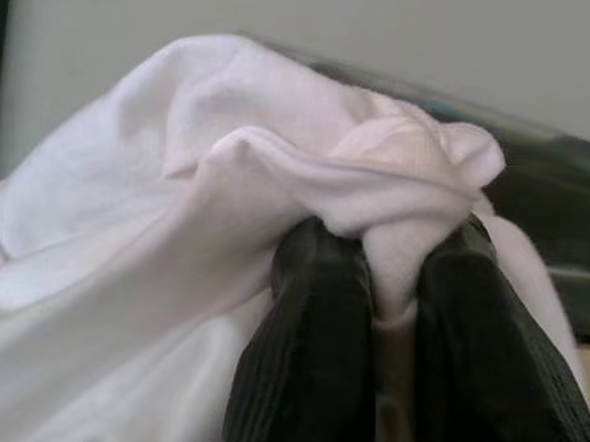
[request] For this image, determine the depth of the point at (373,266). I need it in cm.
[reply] Roughly 7 centimetres.
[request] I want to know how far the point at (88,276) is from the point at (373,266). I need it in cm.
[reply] Roughly 5 centimetres.
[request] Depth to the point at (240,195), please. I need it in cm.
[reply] Roughly 9 centimetres.
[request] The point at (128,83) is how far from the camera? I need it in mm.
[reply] Roughly 118 millimetres.
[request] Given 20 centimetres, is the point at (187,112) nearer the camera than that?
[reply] Yes.
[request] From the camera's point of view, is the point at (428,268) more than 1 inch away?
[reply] Yes.
